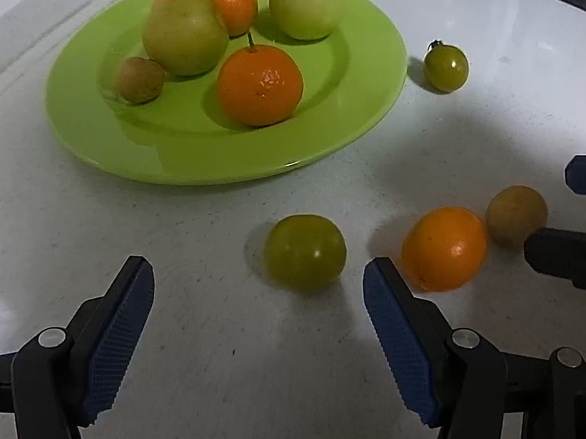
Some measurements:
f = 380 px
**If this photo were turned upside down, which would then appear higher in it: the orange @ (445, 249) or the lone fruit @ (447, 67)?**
The orange

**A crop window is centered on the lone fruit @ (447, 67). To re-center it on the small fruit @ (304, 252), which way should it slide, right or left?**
Left

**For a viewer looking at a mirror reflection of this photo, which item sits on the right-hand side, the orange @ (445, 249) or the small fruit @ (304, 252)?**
The small fruit

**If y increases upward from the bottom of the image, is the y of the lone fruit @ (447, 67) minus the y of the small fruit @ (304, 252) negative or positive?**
Positive

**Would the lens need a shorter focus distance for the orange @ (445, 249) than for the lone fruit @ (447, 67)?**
Yes

